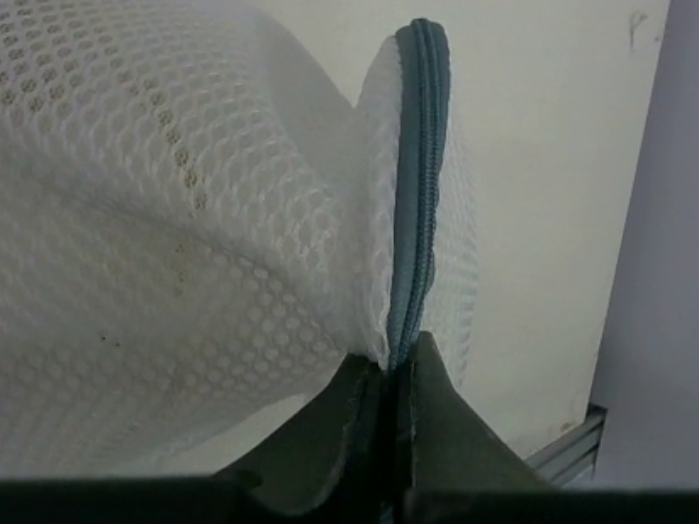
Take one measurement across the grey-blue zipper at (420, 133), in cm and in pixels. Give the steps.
True span ≈ 6.9 cm
Opposite edges: (414, 339), (424, 18)
Apparent span = √((424 - 414)² + (339 - 18)²) = 321 px
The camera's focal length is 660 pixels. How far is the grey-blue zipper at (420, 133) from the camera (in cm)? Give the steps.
Distance = focal length × true span / apparent span = 660 × 6.9 / 321 = 14.2 cm
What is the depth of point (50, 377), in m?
0.159
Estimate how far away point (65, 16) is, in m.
0.164
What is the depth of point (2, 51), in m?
0.153
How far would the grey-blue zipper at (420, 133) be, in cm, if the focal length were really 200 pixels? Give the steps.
Distance = focal length × true span / apparent span = 200 × 6.9 / 321 = 4.3 cm
